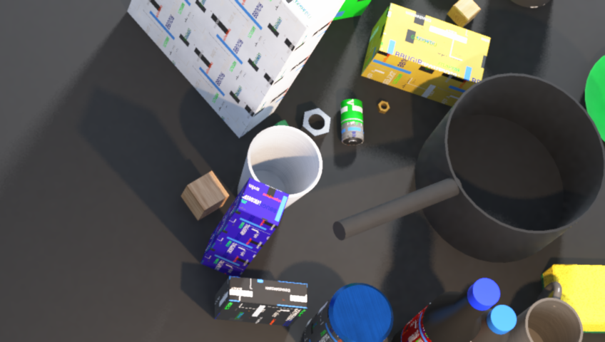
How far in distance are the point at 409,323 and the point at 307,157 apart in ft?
0.723

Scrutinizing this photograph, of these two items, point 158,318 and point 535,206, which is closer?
point 158,318

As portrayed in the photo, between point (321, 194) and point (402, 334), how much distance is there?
0.662ft

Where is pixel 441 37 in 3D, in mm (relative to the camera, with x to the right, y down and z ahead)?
(167, -160, 2100)

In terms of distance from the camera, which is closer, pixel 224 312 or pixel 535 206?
pixel 224 312

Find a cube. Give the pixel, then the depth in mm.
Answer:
(464, 12), 2179 mm

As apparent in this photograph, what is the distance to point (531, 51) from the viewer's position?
2.216 meters

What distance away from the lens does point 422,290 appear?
6.738ft

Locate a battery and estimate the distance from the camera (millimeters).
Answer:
(352, 122), 2081 millimeters

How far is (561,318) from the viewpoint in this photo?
2.009 metres

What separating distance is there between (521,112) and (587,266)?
207mm

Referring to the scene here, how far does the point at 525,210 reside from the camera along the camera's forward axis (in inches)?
83.66

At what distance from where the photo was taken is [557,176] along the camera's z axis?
215.5 cm

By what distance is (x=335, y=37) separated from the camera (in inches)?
84.54

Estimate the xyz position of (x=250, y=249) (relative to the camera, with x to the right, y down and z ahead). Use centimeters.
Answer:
(-5.7, 8.5, 191.0)

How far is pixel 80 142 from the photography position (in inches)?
79.02

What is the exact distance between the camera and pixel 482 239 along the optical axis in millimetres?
2032

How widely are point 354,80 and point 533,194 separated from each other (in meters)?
0.258
